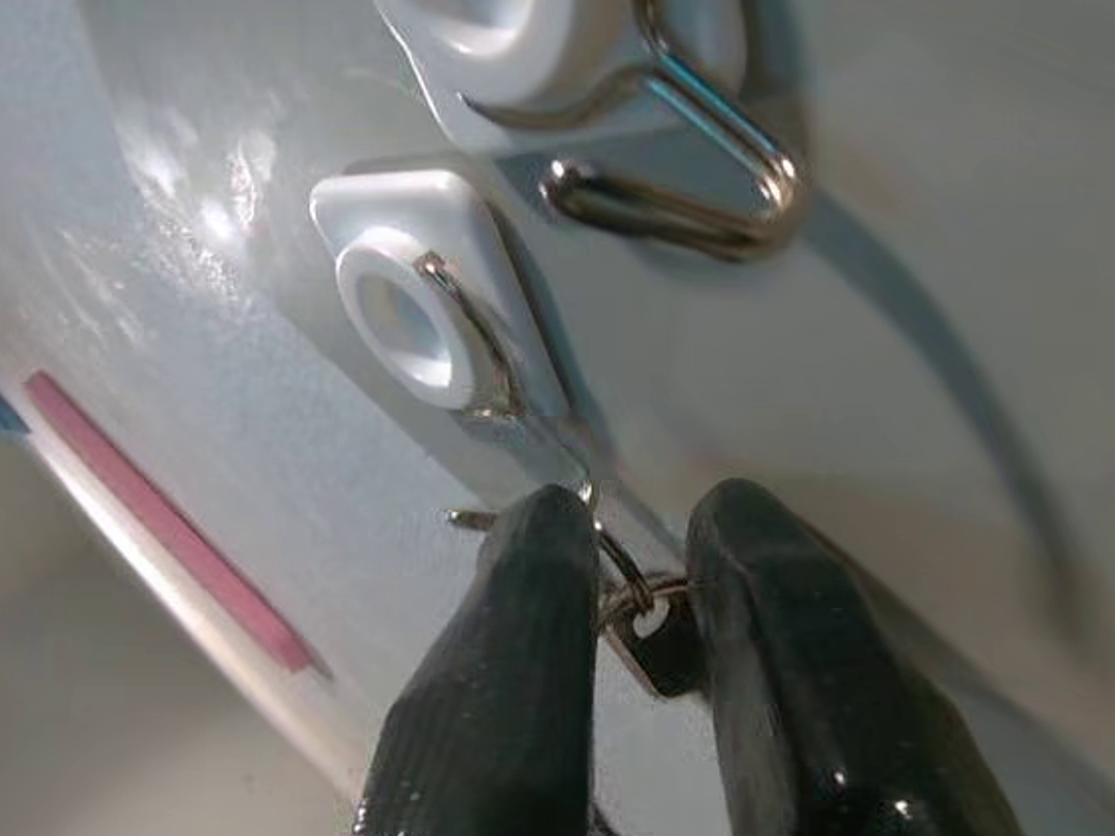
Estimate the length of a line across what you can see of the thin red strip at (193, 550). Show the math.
Real size ≈ 28.0 cm
Opposite edges: (30, 380), (305, 668)
Apparent size = sqrt((305 - 30)^2 + (668 - 380)^2) = 398 px
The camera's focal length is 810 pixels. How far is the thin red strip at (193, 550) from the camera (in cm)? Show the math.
Depth = focal length * real size / apparent size = 810 * 28.0 / 398 = 57.0 cm
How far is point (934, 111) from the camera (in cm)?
6.3
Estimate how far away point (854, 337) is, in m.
0.080
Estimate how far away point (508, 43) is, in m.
0.069
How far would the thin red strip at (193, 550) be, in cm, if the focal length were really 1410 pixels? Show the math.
Depth = focal length * real size / apparent size = 1410 * 28.0 / 398 = 99.2 cm
